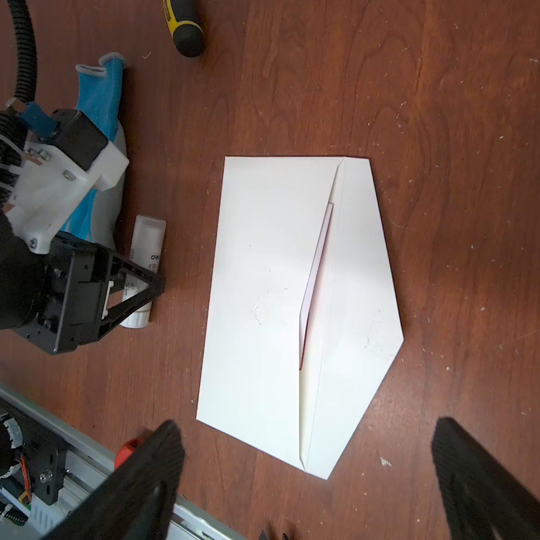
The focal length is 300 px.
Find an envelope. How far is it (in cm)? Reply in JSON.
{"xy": [304, 330], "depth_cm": 23.3}
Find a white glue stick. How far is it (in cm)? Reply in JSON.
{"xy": [149, 231], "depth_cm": 28.2}
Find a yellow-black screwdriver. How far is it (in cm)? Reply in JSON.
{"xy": [182, 17], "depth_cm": 25.1}
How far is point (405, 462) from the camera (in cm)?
20.5
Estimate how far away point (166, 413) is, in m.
0.29
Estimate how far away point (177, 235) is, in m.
0.29
